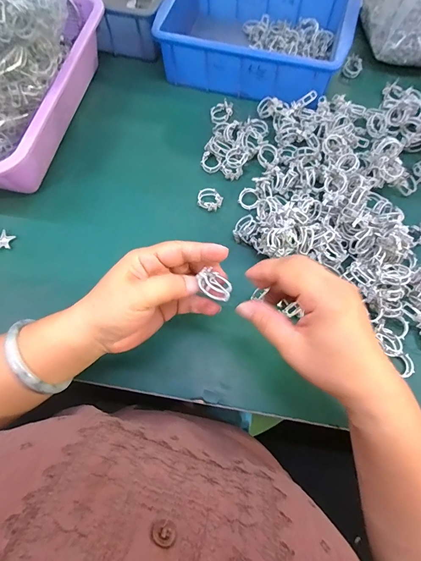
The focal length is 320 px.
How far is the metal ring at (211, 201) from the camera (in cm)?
39.3
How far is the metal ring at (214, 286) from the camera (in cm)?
26.2
